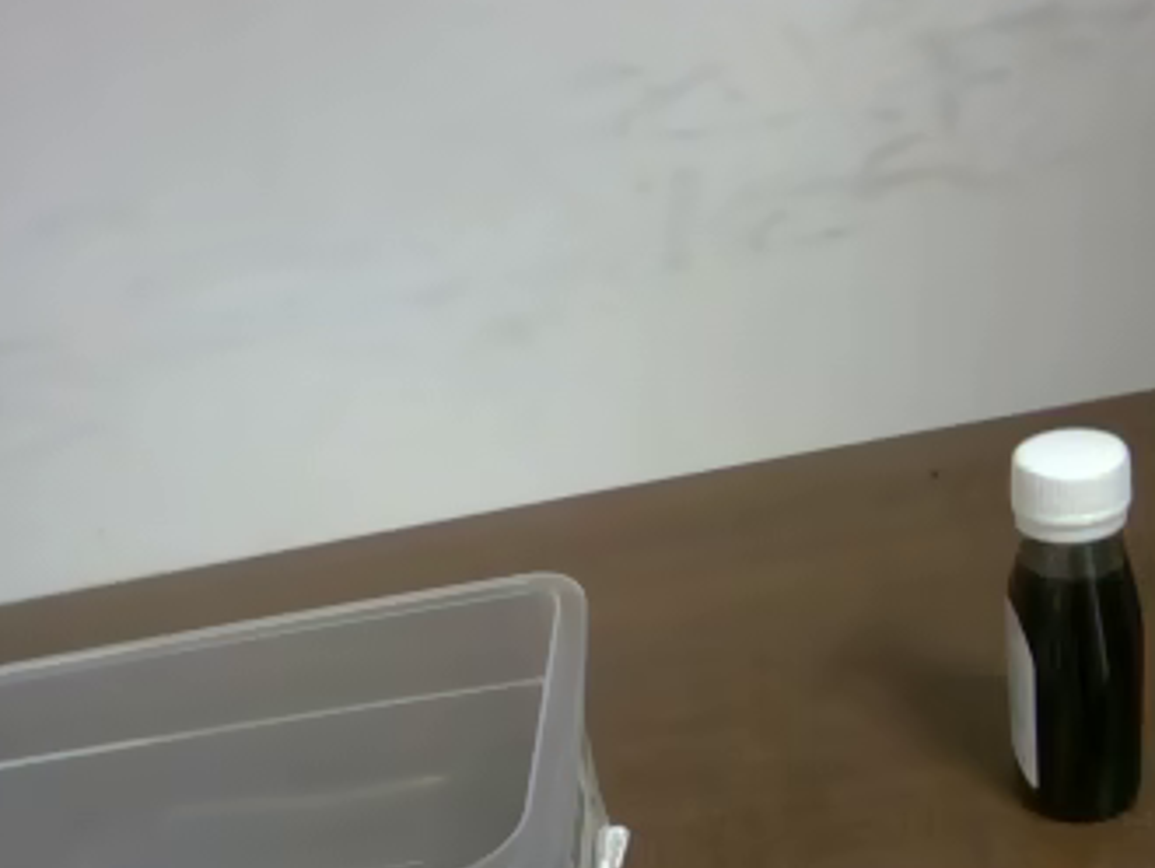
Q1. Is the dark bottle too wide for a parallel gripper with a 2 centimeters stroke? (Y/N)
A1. Y.

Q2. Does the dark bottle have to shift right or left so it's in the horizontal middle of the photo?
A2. left

